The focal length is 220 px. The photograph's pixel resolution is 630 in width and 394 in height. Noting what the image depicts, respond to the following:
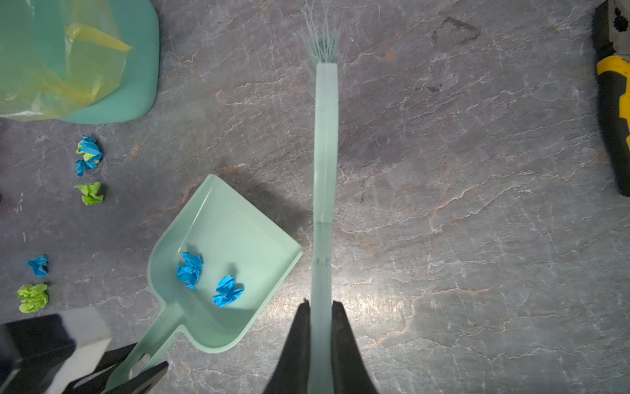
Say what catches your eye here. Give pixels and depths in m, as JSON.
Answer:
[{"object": "pan", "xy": [231, 239], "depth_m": 0.268}, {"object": "mint-green brush", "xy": [325, 136], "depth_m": 0.090}]

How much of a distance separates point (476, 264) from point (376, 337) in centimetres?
13.4

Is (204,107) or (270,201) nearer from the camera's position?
(270,201)

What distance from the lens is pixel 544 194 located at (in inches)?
8.92

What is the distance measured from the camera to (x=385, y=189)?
10.20 inches

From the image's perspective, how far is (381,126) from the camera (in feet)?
0.860

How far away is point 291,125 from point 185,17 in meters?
0.231

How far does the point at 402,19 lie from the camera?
0.856 feet

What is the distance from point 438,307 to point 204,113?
0.376 meters

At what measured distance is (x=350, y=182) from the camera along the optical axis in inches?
10.54

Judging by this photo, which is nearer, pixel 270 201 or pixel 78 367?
pixel 78 367

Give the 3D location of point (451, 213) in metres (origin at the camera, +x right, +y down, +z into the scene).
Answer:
(0.147, 0.024, 0.244)

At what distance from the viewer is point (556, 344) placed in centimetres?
22.1

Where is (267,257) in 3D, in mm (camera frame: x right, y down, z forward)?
(-59, 74, 257)

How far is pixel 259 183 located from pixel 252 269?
0.101 m

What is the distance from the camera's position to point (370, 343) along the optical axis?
0.845 feet

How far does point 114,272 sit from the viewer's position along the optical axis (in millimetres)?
340

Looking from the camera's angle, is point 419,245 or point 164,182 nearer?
point 419,245
